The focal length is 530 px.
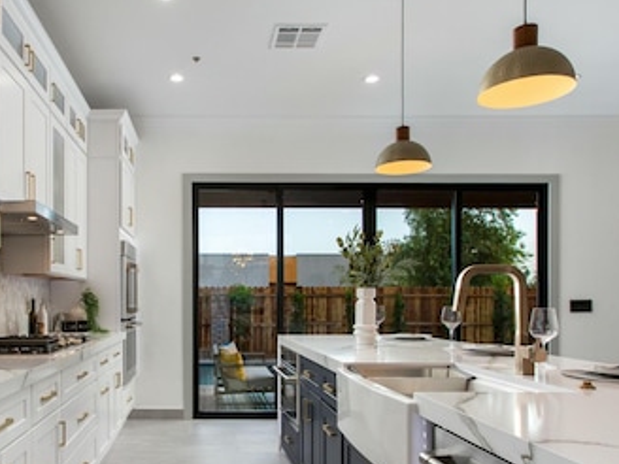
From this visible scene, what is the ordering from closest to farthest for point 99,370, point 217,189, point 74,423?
1. point 74,423
2. point 99,370
3. point 217,189

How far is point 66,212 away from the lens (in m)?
3.56

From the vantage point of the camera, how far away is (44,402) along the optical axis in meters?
1.94

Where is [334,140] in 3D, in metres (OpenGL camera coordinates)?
(0.20, 0.88, -5.51)

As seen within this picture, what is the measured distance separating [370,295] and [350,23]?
1824 millimetres

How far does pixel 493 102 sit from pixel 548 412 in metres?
1.72

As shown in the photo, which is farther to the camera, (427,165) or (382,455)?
(427,165)

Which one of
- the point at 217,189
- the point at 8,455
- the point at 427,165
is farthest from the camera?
the point at 217,189

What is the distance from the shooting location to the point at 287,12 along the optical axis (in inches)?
141

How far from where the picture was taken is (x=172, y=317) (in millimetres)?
4986

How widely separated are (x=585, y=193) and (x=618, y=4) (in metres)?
2.39

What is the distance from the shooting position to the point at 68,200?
364 centimetres

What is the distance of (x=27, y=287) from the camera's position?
3545 millimetres

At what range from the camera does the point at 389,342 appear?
11.5 ft

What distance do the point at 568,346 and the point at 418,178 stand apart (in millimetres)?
2259

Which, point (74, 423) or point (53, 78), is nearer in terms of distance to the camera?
point (74, 423)

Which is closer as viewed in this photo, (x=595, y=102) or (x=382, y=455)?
(x=382, y=455)

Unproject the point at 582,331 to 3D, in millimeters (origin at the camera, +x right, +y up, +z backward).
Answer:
(2647, -1027, -5739)

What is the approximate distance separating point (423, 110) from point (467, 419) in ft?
15.2

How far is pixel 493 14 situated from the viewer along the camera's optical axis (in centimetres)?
382

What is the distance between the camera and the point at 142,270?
499 cm

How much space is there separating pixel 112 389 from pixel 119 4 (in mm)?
2550

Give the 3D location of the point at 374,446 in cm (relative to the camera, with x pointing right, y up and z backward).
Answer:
(20, -68, -166)
